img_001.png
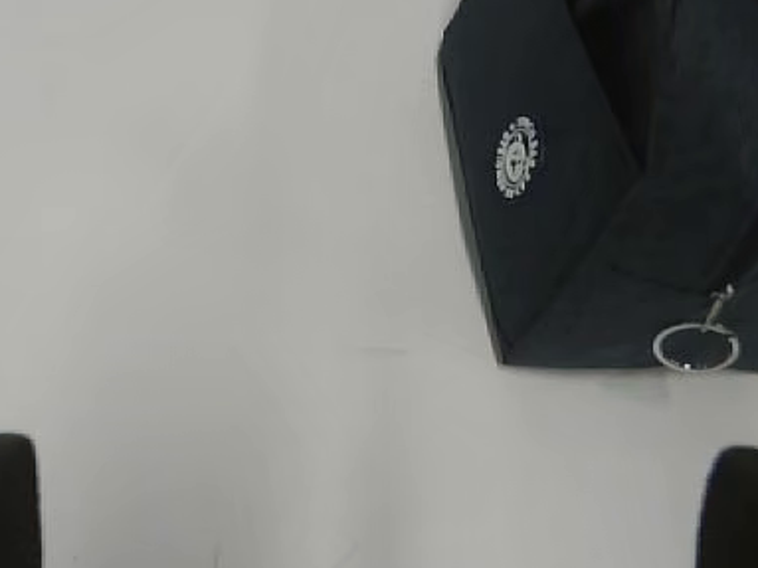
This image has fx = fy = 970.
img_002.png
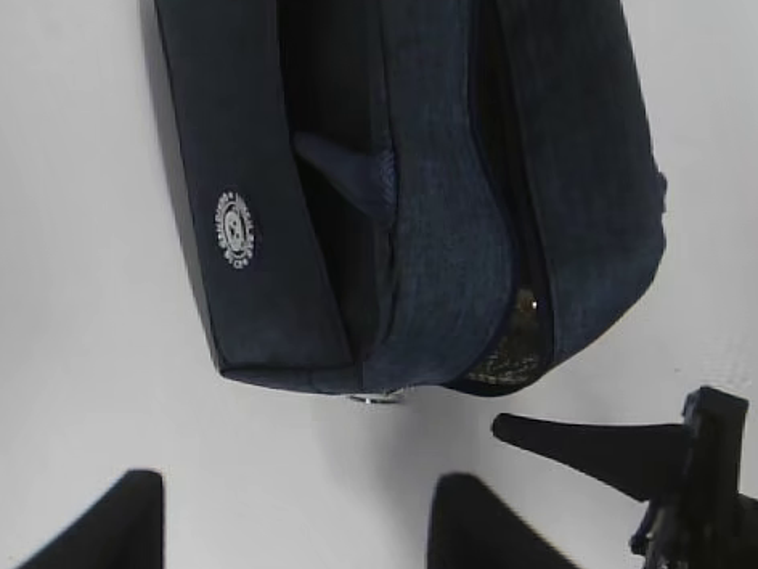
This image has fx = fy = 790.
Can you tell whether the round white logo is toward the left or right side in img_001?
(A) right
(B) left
(A)
